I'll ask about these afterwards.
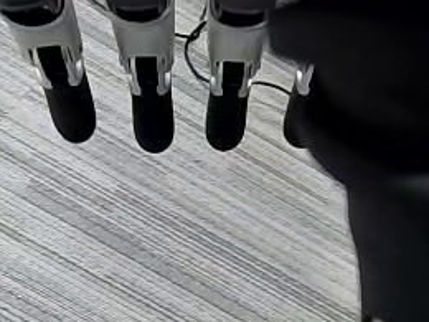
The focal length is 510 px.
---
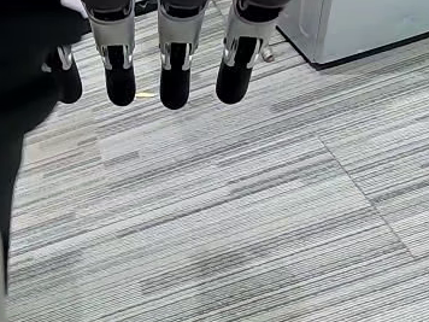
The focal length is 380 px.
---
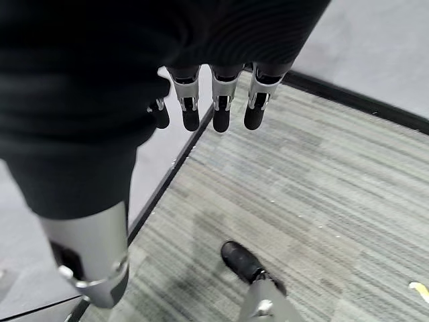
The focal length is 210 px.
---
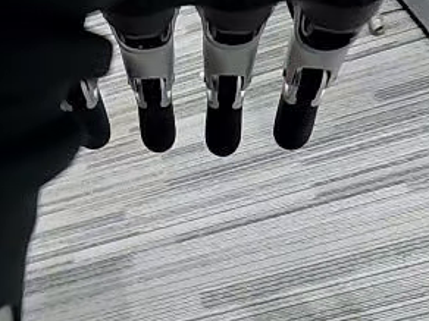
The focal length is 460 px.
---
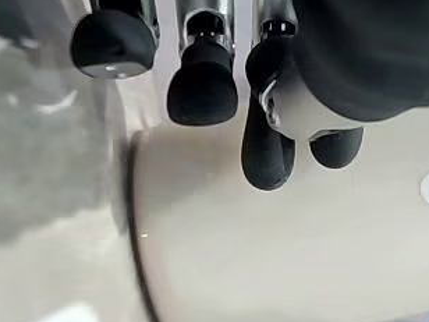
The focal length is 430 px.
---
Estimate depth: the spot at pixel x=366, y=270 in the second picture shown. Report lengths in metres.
0.662 m.
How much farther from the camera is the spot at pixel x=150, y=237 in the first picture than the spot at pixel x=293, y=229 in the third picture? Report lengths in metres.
0.089 m.
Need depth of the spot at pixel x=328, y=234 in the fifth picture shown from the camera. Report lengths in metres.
0.140 m.
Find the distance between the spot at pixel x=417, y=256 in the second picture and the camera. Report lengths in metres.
0.676 m.
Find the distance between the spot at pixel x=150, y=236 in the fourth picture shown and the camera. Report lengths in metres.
0.753 m.
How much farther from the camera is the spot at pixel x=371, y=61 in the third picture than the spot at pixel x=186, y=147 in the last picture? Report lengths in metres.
0.372 m.
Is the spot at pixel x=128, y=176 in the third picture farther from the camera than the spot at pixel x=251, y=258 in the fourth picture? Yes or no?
No.
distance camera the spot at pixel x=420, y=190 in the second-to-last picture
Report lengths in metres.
0.738 m.
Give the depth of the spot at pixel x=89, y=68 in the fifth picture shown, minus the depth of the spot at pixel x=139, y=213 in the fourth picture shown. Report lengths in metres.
-0.670 m.
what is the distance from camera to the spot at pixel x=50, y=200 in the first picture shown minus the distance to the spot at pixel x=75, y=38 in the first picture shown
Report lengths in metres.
0.513 m.
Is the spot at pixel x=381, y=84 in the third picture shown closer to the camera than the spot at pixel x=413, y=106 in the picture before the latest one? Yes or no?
Yes.
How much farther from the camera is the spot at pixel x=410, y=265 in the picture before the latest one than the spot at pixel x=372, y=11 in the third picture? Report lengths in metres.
0.207 m.
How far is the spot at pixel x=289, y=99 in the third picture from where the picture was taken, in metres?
0.728 m.
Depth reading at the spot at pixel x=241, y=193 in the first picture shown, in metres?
0.759 m.
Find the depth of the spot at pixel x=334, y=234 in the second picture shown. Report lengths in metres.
0.705 m.
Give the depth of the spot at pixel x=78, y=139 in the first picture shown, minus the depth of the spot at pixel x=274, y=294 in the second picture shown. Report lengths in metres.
-0.461 m.
